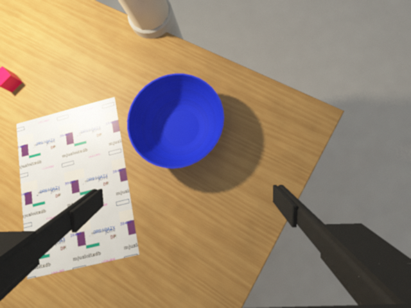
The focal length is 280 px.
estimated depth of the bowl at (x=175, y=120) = 51.4 centimeters
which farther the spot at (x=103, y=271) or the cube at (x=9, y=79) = the cube at (x=9, y=79)
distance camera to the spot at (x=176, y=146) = 50.4 centimeters
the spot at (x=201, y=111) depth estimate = 50.7 centimeters
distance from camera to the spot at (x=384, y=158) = 121.9 centimeters
